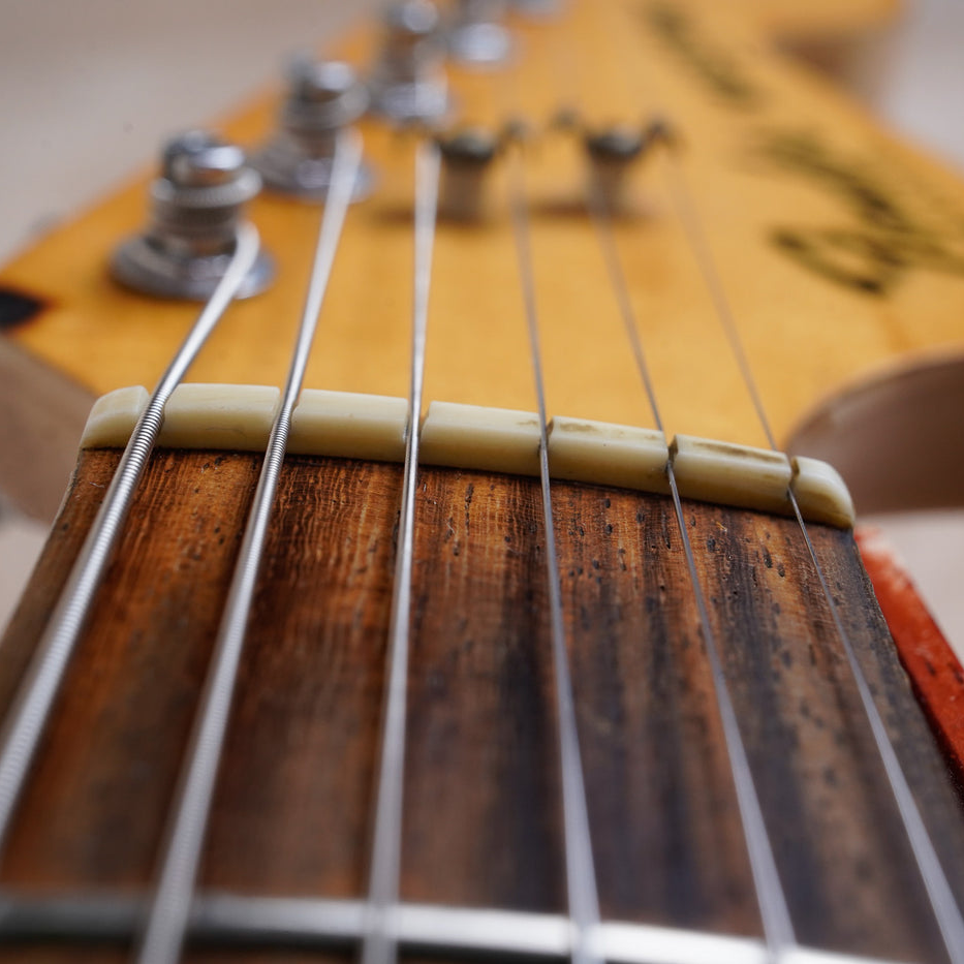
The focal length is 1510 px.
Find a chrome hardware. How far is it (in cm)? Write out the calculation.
Position in the image: (193, 223)
Edges: (168, 297), (222, 140)
Size in pixels = sqrt((222 - 168)^2 + (297 - 140)^2) = 166 px
Actual size ≈ 1.2 cm
Distance = focal length * actual size / size in pixels = 1510 * 1.2 / 166 = 10.9 cm
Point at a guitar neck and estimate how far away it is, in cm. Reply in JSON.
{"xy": [472, 719], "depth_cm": 6.9}
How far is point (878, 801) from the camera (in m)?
0.07
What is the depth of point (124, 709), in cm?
6.7
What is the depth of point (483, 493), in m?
0.08
